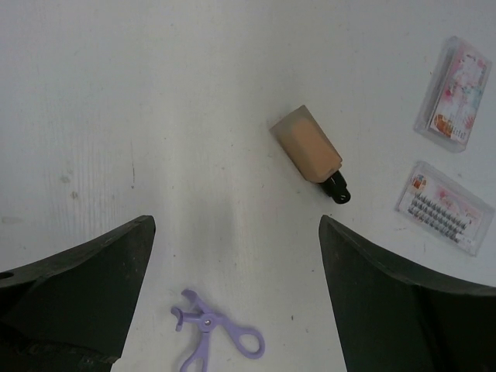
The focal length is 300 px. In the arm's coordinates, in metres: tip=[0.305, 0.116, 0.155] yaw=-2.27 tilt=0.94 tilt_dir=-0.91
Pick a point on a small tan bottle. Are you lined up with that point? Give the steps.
Small tan bottle: at (298, 133)
Spot straight below the gripper: (200, 211)
Gap right in the image ≈ 0.083 m
Gap up in the image ≈ 0.070 m
Image right, in the arm's axes = (cos(yaw), sin(yaw)) = (cos(-2.27), sin(-2.27)) = (-0.644, -0.765)
Image up, in the arm's axes = (-sin(yaw), cos(yaw)) = (0.765, -0.644)
Move = gap right × image right + gap up × image up = 0.083 × (-0.644, -0.765) + 0.070 × (0.765, -0.644) = (0.000, -0.109) m
New position = tip + move = (0.305, 0.116) + (0.000, -0.109) = (0.305, 0.007) m
Length of the move = √(0.000² + (-0.109)²) = 0.109 m
Lined up (within 0.02 m)? 0.109 ≥ 0.02, so no
